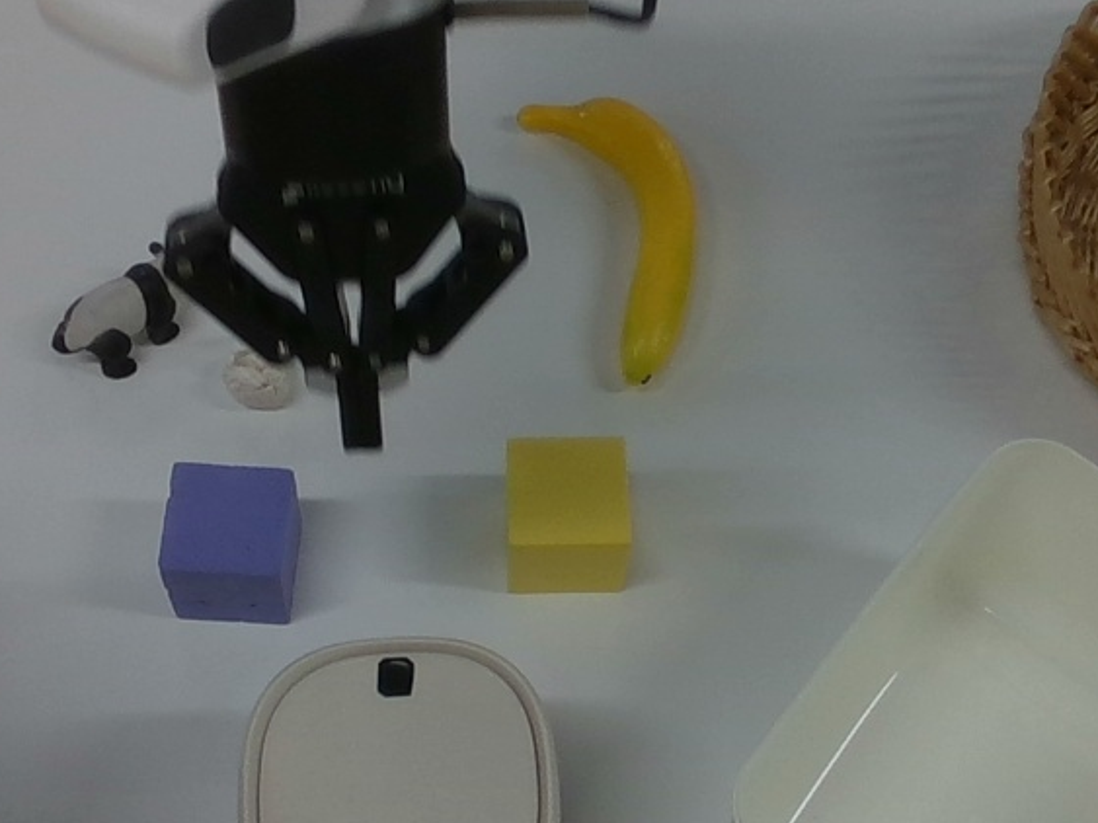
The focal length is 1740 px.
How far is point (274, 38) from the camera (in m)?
0.486
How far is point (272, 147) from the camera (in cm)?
54.0
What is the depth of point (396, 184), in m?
0.576
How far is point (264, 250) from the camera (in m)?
0.588
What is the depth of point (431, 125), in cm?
55.2
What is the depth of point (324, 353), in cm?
61.7
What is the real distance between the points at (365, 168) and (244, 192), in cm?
5.2
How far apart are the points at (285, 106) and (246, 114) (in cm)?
1.6
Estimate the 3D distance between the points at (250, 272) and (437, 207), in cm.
7.6
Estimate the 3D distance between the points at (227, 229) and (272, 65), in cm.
8.2
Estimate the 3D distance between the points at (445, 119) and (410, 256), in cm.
5.3
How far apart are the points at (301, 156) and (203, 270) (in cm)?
7.1
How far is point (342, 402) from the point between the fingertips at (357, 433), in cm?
2.6
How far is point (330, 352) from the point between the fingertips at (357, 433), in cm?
4.9
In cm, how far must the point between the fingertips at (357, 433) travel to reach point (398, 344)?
4.9
